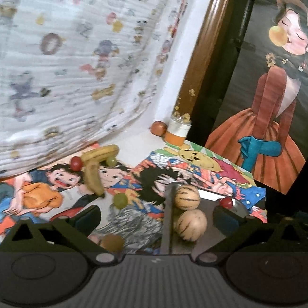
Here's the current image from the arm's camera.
Operator: How much distance lies between the tray seen at (167, 220) and the spot at pixel (224, 58), point to point?
Robot: They're about 86.2 cm apart.
Operator: How much distance separates the camera from the brown fruit seen at (112, 242)?
Robot: About 19.9 cm from the camera.
Operator: How far off is the green grape seen at (121, 200) from whoever took this picture?
Robot: Its depth is about 28.7 cm.
Operator: Distance from camera: which is greater, the cartoon mat seen at (36, 189) or the red fruit seen at (75, 162)?
Robot: I think the red fruit.
Operator: Between the tray seen at (167, 220) and the spot at pixel (151, 130), how much farther out is the latter?
Robot: Just about 44.4 cm.
Operator: Between the spot at pixel (30, 142) and the melons seen at (187, 197), which is further from where the shot was taken?
Robot: My answer is the melons seen at (187, 197).
